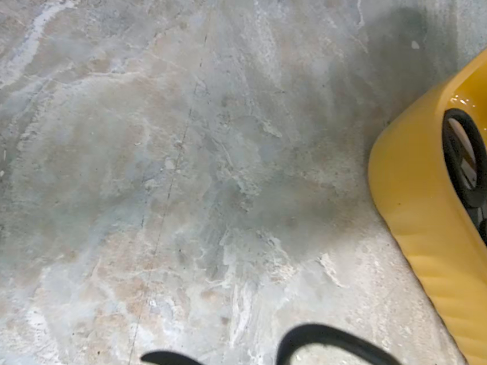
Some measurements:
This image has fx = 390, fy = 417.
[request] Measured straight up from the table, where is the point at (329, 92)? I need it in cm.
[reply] 0.0
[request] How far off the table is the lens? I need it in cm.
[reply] 20.8
